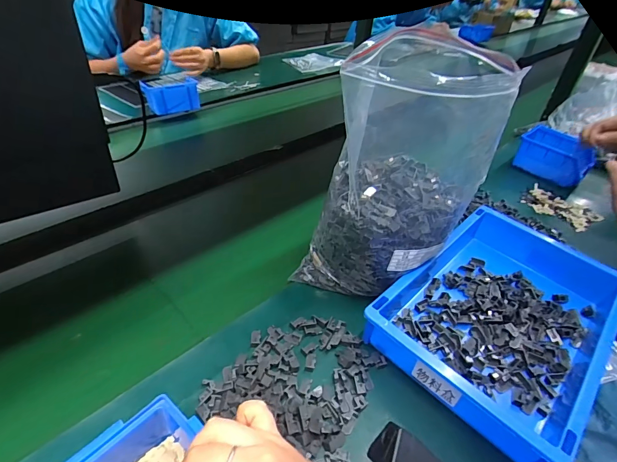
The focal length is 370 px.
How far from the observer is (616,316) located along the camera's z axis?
0.439 m

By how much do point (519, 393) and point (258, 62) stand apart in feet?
4.565

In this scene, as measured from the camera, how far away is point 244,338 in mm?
432

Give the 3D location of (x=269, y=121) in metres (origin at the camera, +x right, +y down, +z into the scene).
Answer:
(-0.106, -0.296, 0.995)

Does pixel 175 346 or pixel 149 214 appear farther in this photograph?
pixel 149 214

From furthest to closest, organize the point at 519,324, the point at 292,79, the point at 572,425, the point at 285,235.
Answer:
1. the point at 292,79
2. the point at 285,235
3. the point at 519,324
4. the point at 572,425

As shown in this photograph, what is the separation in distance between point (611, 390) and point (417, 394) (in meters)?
0.432

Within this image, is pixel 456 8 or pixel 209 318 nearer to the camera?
pixel 209 318

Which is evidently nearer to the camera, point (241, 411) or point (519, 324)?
point (241, 411)

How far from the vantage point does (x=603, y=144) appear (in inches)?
26.67

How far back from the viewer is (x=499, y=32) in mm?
2220

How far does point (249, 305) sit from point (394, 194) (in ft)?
0.754

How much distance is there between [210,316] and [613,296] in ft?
1.687

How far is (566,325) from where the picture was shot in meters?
0.471

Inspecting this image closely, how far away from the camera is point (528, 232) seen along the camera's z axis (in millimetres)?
529

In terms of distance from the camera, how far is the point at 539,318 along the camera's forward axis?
0.469 m

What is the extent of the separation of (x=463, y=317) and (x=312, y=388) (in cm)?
21.6

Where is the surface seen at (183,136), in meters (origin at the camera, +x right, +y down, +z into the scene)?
(-0.323, -0.243, 0.945)

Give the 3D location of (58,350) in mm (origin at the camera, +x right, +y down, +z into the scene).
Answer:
(-278, 133, 407)

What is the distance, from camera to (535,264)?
555mm

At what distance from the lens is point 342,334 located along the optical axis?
44.4cm

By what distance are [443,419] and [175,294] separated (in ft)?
1.150

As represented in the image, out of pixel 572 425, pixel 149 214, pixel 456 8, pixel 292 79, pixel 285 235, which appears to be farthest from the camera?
pixel 456 8
